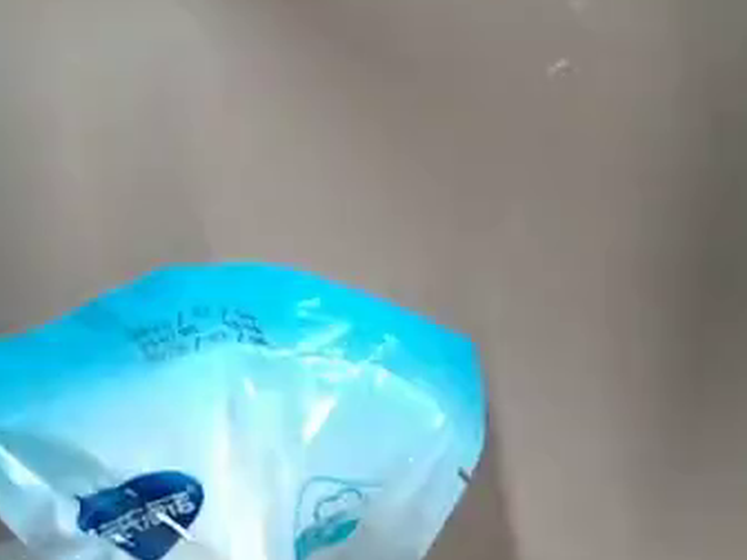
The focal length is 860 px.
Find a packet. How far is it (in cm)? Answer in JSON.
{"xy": [241, 443], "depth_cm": 13.9}
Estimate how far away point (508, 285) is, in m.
0.36
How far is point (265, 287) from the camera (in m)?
0.13
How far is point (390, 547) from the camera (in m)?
0.14
